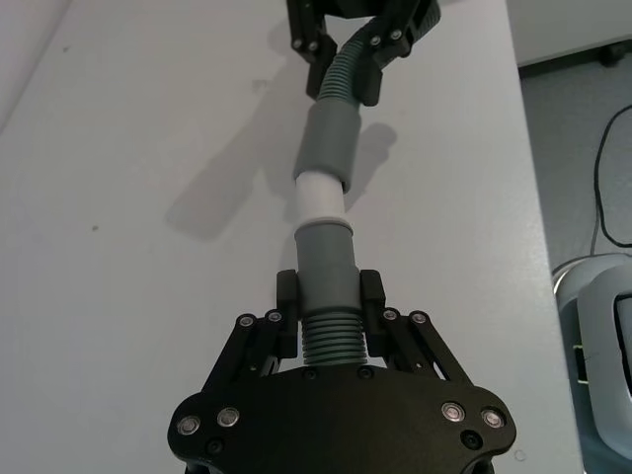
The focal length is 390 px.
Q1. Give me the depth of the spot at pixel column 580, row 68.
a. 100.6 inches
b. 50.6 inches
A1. b

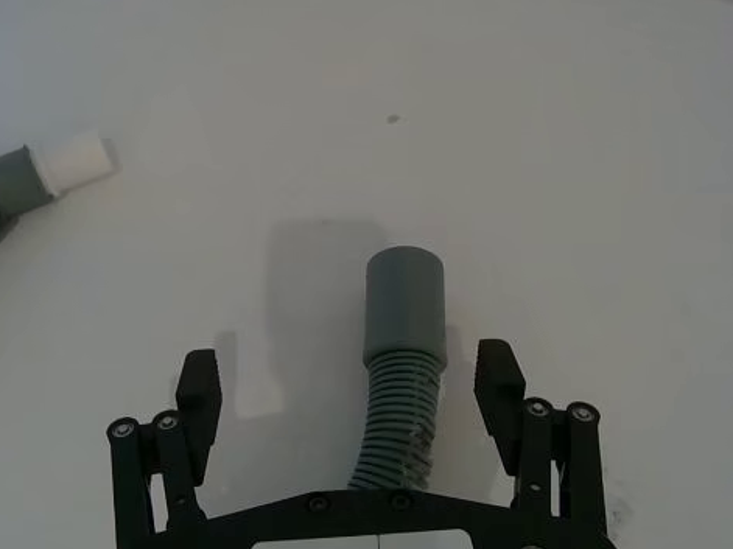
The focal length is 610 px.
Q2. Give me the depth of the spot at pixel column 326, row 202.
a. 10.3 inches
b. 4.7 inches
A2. a

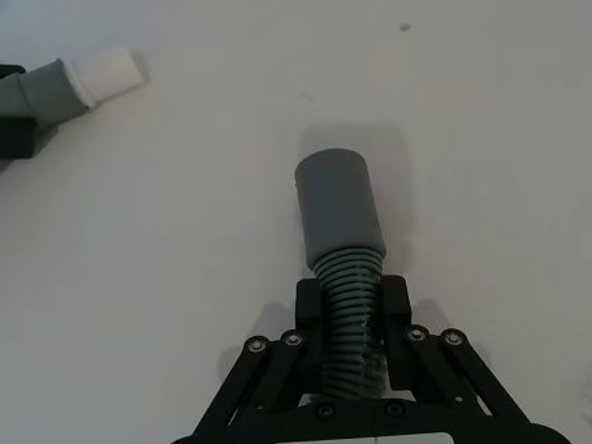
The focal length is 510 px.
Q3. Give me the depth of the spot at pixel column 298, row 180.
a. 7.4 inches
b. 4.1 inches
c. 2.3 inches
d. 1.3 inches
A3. a

